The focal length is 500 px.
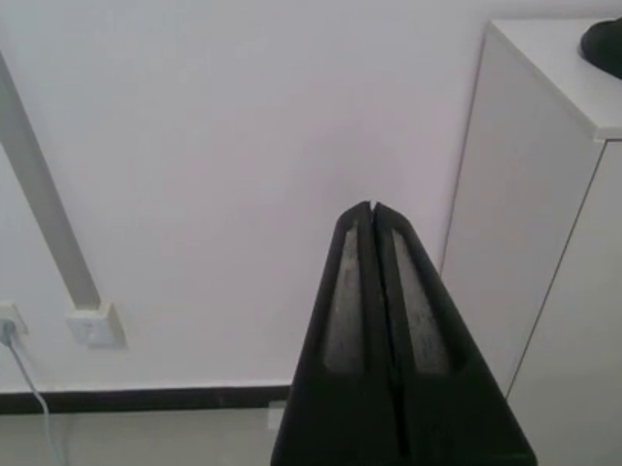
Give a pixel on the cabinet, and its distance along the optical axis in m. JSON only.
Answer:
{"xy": [609, 266], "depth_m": 0.377}

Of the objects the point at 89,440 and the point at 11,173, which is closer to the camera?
the point at 11,173

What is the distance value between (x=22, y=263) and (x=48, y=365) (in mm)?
245

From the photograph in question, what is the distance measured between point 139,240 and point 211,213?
4.55 inches

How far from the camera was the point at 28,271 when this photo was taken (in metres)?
0.746

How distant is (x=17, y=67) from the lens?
1.833ft

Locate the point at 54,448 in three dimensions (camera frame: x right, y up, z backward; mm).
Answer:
(-465, -392, -918)

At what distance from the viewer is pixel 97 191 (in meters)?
0.657

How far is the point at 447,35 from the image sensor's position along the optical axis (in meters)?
0.537

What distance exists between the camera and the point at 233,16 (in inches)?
20.65

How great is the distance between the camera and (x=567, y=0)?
20.24 inches

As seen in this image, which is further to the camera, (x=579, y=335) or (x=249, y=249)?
(x=249, y=249)

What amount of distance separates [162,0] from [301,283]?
423mm

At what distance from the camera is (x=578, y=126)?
1.129 ft

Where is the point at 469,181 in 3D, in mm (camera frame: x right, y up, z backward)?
(190, 62, -594)

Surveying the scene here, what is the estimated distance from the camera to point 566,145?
363 millimetres

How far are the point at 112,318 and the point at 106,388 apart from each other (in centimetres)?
21.7

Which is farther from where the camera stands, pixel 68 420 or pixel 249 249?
pixel 68 420
